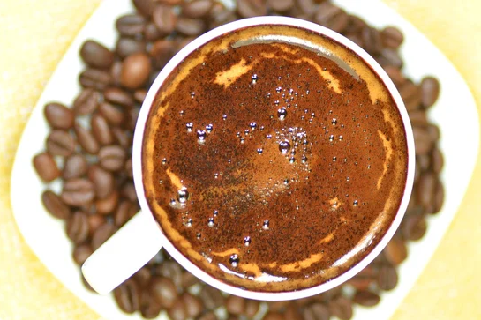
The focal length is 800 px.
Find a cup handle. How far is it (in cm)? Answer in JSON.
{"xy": [123, 254], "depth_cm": 22.0}
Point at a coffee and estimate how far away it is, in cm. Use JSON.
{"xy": [274, 158], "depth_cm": 22.3}
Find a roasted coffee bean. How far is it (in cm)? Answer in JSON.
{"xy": [135, 70], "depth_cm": 24.7}
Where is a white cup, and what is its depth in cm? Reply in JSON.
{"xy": [148, 230], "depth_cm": 22.3}
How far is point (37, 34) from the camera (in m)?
0.27
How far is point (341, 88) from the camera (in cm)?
22.3
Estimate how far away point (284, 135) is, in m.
0.22
